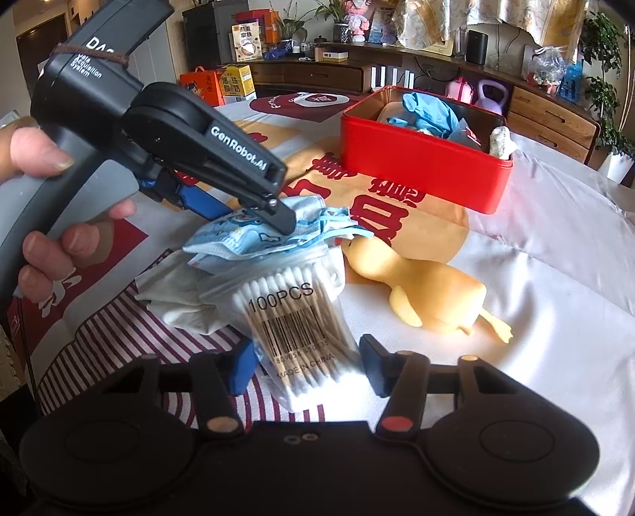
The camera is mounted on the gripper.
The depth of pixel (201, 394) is 6.8 centimetres.
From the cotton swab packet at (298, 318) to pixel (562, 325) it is 20.2 centimetres.
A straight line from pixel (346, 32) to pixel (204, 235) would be 186.5 centimetres long.
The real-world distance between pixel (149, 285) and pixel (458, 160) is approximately 28.2 centimetres.
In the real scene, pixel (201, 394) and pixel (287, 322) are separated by 8.0 centimetres, point to point.
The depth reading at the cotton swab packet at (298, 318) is 14.7 centimetres.
